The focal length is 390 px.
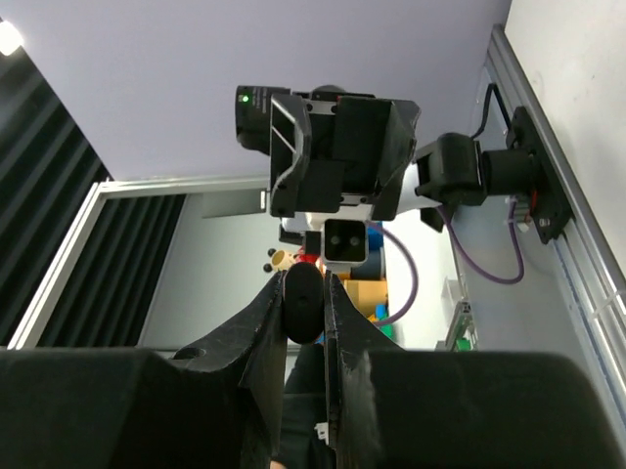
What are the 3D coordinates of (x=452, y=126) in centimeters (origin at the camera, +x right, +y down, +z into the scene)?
(28.0, -22.5, 81.1)

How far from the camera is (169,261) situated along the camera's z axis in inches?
136.45

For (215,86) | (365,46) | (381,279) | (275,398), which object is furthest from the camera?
(381,279)

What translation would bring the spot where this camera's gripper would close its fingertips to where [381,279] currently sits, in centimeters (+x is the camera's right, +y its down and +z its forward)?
(45.7, 33.1, 268.0)

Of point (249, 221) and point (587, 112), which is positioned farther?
point (249, 221)

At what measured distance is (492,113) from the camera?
67.6 cm

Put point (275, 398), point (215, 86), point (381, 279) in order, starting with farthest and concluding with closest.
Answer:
point (381, 279)
point (215, 86)
point (275, 398)

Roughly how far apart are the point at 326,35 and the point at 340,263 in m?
0.485

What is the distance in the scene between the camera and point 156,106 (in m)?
0.801

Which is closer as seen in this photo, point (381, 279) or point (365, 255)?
point (365, 255)

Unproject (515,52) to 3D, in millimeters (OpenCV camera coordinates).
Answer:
(292, -270, 568)

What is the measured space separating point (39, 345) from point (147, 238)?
115.8 centimetres

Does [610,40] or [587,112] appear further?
[587,112]

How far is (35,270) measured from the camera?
212.0cm

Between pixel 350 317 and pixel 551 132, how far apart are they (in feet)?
1.611

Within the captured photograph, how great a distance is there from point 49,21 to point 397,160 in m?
0.748

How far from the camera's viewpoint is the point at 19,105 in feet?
7.160

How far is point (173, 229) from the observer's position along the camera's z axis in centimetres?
364.6

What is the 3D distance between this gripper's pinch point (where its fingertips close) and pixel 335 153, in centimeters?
17.8

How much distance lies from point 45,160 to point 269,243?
1812mm

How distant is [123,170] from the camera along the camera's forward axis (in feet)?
3.157

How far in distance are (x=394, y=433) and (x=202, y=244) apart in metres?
3.699

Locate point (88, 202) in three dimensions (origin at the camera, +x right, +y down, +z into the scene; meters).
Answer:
(-0.572, -0.073, 0.937)

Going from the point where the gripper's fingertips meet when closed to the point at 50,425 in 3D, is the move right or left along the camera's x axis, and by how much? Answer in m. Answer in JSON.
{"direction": "left", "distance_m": 0.016}

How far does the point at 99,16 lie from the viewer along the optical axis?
2.154 feet

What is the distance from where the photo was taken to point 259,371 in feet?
0.236

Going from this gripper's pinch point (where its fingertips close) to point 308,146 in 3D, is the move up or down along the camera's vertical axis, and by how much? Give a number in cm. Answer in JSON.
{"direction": "up", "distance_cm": 6.9}
